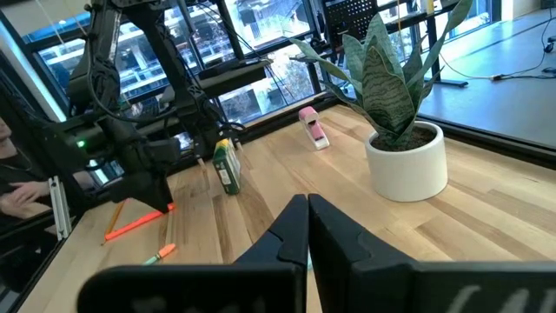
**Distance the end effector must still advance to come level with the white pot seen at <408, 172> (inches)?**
8.6 in

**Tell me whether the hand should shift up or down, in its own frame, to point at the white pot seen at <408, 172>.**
down

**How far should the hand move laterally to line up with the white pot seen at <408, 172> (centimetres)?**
right: 14.1 cm

